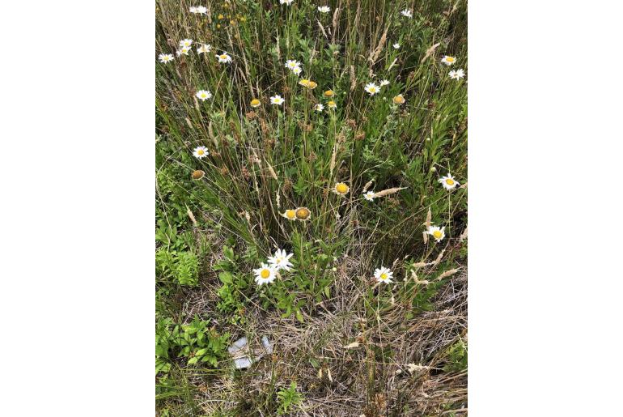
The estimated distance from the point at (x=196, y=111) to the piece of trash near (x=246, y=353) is 0.71 m.
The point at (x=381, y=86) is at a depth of 1.73 m.
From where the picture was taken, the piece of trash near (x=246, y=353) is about 1.39 m away.
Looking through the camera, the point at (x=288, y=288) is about 1.45 m away.
